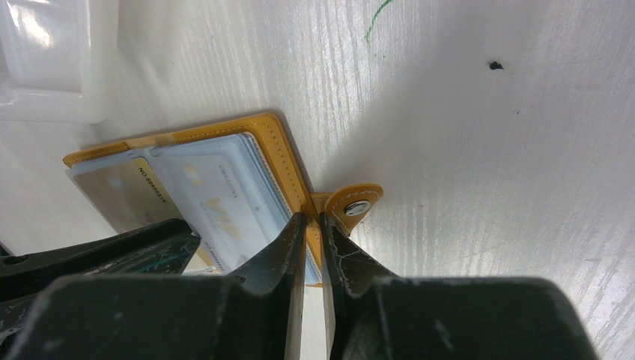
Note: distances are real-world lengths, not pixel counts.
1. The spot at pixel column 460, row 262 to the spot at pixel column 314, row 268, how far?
Roughly 2.9 in
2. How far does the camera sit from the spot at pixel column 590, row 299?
Roughly 4.9 in
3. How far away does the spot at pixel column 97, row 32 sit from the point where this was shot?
Roughly 4.3 in
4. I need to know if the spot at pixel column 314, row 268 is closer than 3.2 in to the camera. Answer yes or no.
No
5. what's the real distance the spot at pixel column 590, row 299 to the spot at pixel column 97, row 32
Roughly 8.1 in
